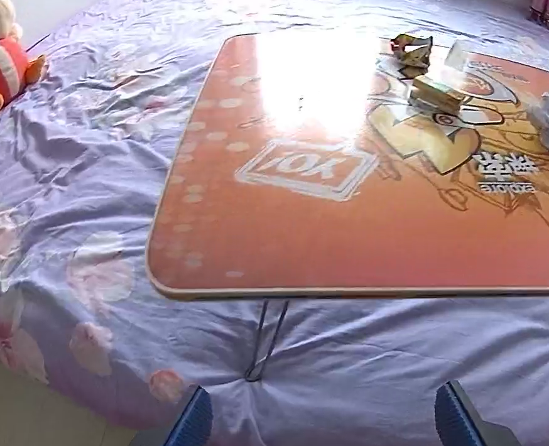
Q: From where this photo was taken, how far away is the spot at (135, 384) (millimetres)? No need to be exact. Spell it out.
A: four hundred thirteen millimetres
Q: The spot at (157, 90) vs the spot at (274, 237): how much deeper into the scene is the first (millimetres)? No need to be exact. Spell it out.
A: six hundred nineteen millimetres
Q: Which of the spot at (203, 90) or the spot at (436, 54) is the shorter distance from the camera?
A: the spot at (203, 90)
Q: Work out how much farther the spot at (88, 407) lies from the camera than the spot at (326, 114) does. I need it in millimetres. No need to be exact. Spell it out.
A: one hundred fifty-one millimetres
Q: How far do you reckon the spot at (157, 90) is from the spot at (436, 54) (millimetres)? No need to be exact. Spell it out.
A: six hundred forty millimetres
